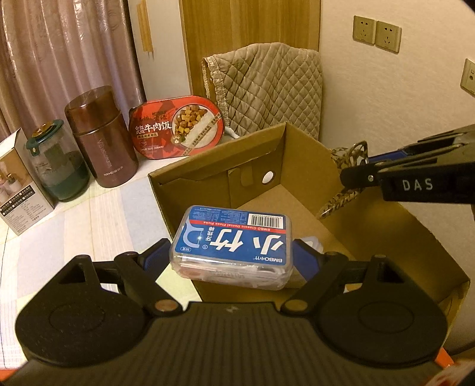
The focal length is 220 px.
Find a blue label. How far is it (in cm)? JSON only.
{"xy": [213, 232], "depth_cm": 14.9}
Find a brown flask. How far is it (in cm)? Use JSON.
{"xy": [93, 114], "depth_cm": 32.9}
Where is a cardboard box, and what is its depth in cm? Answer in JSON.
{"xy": [225, 176], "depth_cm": 31.3}
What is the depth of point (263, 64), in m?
0.53
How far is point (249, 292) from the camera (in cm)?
25.8
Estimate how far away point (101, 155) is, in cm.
37.9
